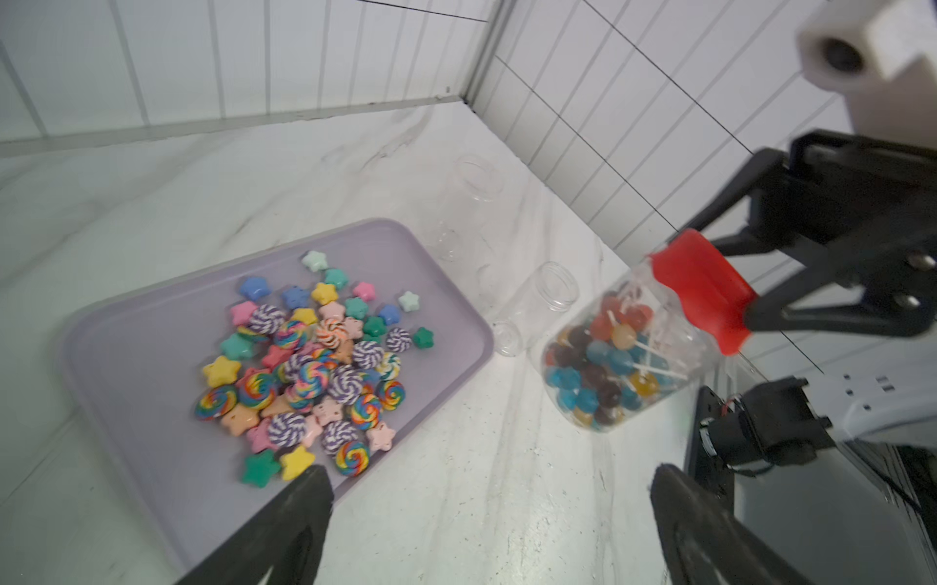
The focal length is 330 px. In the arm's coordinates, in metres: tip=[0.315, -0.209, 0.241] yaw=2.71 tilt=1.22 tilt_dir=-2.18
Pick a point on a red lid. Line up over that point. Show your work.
Red lid: at (702, 291)
Spot straight below the gripper: (355, 550)
Error right in the image ≈ 0.114 m
Error up in the image ≈ 0.090 m
Image right, in the arm's axes = (cos(yaw), sin(yaw)) = (cos(2.71), sin(2.71)) = (-0.908, 0.418)
Image up, in the arm's axes = (-sin(yaw), cos(yaw)) = (-0.418, -0.908)
Move = error right × image right + error up × image up = 0.114 × (-0.908, 0.418) + 0.090 × (-0.418, -0.908) = (-0.141, -0.034) m
Goal = tip + move = (0.315, -0.209) + (-0.141, -0.034) = (0.174, -0.243) m
Length of the move = √((-0.141)² + (-0.034)²) = 0.145 m
Already lined up (within 0.02 m)? 0.145 ≥ 0.02, so no
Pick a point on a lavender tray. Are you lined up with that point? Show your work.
Lavender tray: at (132, 355)
Spot straight below the gripper: (355, 550)
Error right in the image ≈ -0.185 m
Error up in the image ≈ 0.101 m
Image right, in the arm's axes = (cos(yaw), sin(yaw)) = (cos(2.71), sin(2.71)) = (-0.908, 0.418)
Image up, in the arm's axes = (-sin(yaw), cos(yaw)) = (-0.418, -0.908)
Move = error right × image right + error up × image up = -0.185 × (-0.908, 0.418) + 0.101 × (-0.418, -0.908) = (0.126, -0.169) m
Goal = tip + move = (0.315, -0.209) + (0.126, -0.169) = (0.441, -0.378) m
Length of the move = √(0.126² + (-0.169)²) = 0.211 m
Lined up (within 0.02 m)? 0.211 ≥ 0.02, so no
